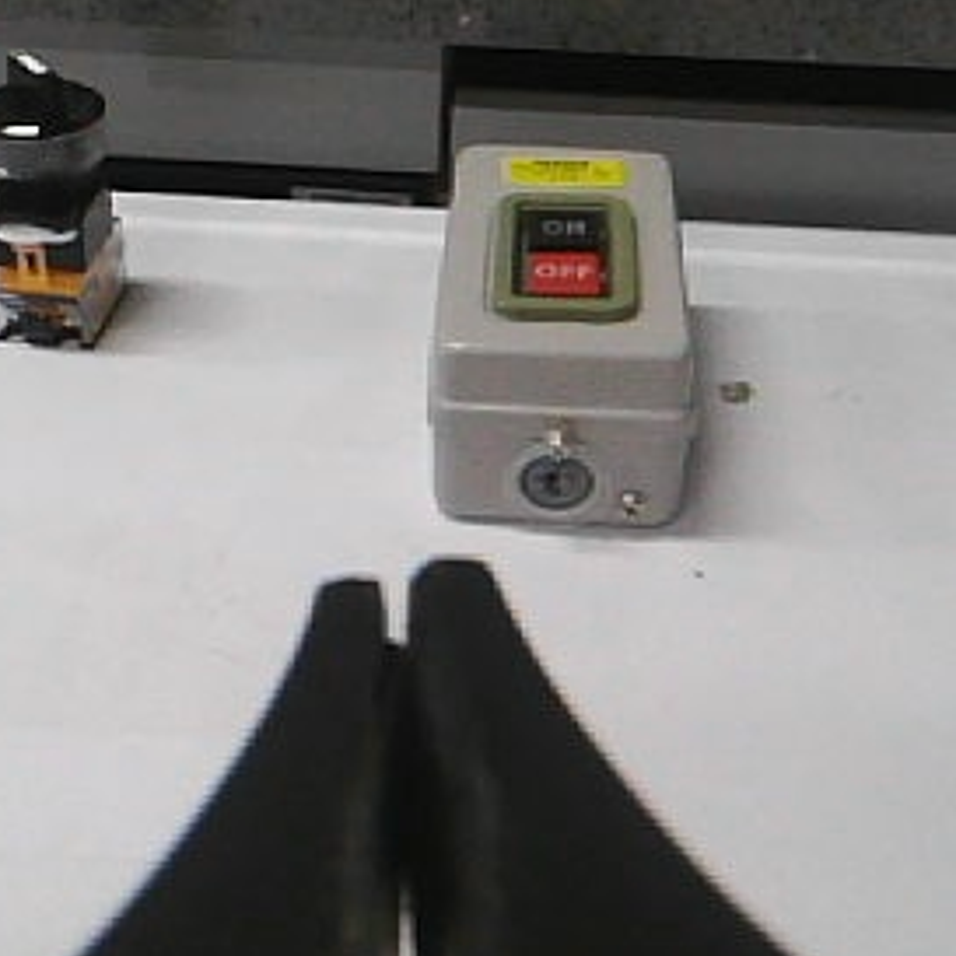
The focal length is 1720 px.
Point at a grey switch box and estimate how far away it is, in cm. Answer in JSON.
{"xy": [558, 344], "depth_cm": 37.2}
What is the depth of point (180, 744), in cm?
33.9
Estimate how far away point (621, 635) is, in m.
0.365
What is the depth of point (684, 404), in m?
0.375
